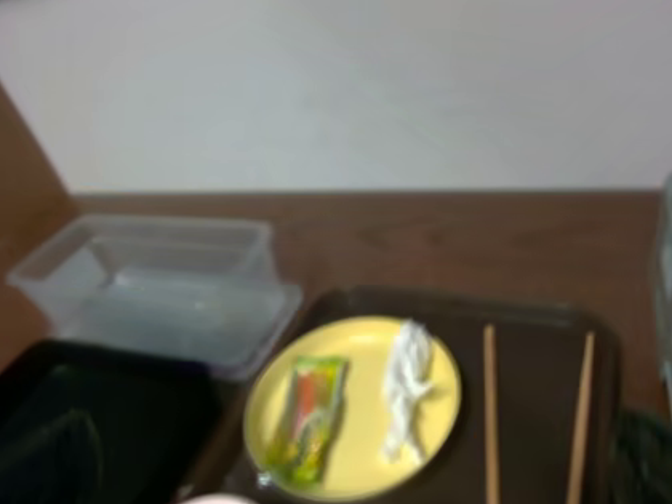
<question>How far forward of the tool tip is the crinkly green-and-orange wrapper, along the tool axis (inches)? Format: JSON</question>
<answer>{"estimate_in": 10.0}</answer>
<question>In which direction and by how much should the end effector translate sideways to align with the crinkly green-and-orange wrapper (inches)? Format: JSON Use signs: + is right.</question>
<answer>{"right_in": -1.4}</answer>
